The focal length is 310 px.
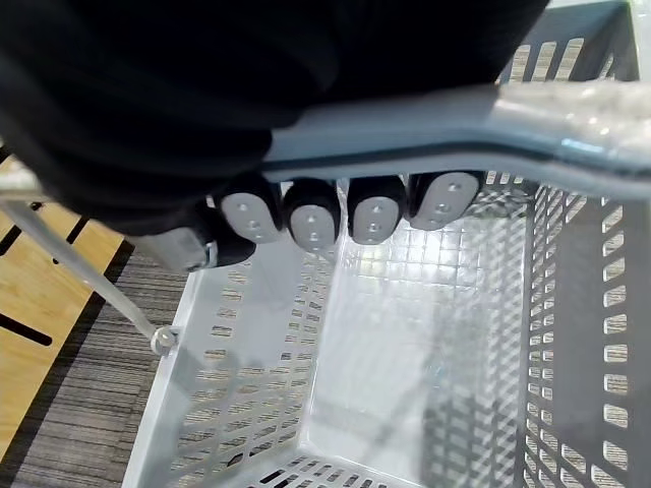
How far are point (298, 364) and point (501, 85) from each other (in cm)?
29.1

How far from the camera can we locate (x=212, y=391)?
8.31 inches

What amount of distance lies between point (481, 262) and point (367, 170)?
0.953 ft

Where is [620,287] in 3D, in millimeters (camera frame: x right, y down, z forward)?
(140, 14, 140)

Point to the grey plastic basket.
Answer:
[569,337]

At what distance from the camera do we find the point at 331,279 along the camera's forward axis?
355 mm

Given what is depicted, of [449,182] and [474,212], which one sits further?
[474,212]

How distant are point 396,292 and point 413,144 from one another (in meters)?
0.284

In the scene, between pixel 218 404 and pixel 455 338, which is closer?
pixel 218 404

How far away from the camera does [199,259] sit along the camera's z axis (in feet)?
0.300

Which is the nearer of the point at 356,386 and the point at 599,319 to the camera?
the point at 599,319

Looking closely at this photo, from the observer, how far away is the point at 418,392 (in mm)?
301

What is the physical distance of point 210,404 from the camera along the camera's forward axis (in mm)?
210

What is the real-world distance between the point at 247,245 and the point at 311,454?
294 mm

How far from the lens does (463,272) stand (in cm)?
31.5

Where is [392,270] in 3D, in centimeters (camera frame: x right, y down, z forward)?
(8.2, 1.6, 33.7)

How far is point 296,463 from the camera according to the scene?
0.290m

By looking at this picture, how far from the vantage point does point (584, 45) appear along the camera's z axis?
0.169 m
